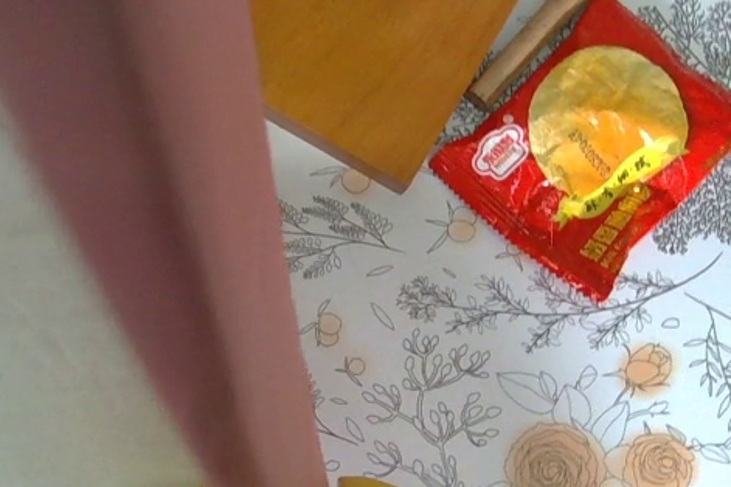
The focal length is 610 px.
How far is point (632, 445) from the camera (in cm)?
24.2
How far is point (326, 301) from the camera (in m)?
0.250
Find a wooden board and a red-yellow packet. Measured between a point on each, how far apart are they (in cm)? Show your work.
Wooden board: pixel (382, 11), depth: about 23.7 cm
Red-yellow packet: pixel (613, 131), depth: about 23.0 cm
Gap across the image: about 10.0 cm
Depth gap = 23.7 - 23.0 = 0.7 cm
Distance = sqrt(gap across the image^2 + depth gap^2) = sqrt(10.0^2 + 0.7^2) = 10.0 cm
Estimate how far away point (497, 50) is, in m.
0.249
